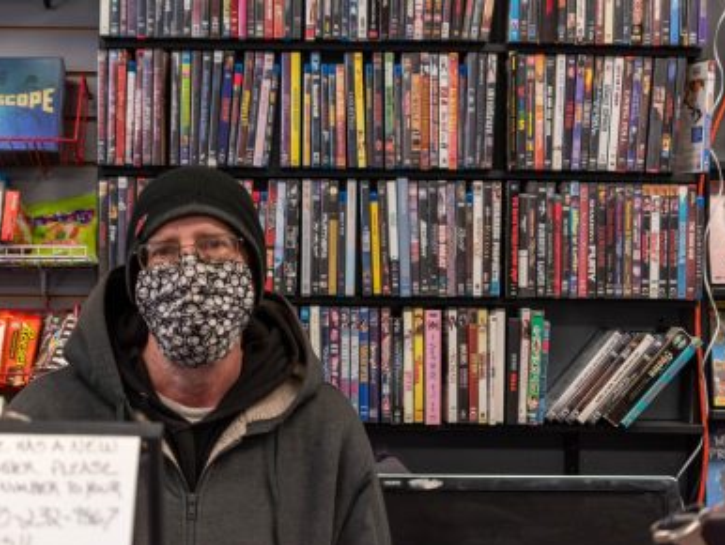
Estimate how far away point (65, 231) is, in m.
2.414
